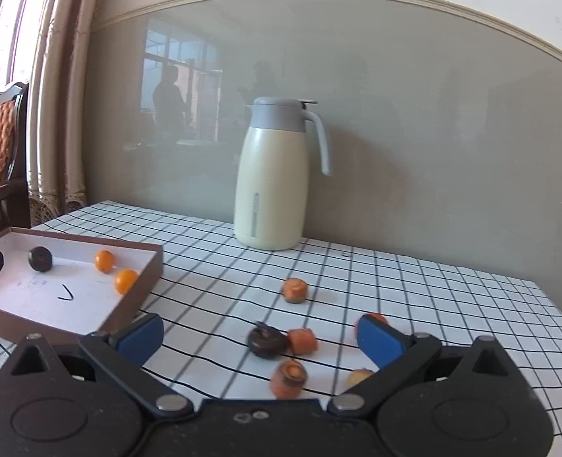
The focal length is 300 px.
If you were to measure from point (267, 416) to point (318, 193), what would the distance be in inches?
23.34

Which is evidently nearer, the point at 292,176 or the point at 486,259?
the point at 292,176

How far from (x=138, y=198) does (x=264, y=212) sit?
42.4 cm

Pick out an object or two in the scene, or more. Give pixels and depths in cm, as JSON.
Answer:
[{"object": "dark round fruit", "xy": [40, 259], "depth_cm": 35.0}]

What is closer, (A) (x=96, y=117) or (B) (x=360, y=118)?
(B) (x=360, y=118)

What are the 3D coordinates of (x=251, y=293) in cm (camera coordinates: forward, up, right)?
(41.0, -9.0, -4.1)

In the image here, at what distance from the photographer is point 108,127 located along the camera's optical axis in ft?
2.349

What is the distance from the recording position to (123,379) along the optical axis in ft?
0.190

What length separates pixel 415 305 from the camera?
41.5 centimetres

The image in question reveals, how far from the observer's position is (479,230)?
0.555 metres

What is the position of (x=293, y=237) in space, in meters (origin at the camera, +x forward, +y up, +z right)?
(0.559, -0.017, 0.023)

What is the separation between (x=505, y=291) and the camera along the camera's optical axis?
1.554 feet

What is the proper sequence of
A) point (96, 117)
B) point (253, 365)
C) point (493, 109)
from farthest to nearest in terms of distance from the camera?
point (96, 117) → point (493, 109) → point (253, 365)

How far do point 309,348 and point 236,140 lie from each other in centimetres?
49.1

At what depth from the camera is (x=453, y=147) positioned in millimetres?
529

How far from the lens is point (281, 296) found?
1.344ft

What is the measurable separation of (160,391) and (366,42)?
2.159ft

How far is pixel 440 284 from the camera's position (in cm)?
48.8
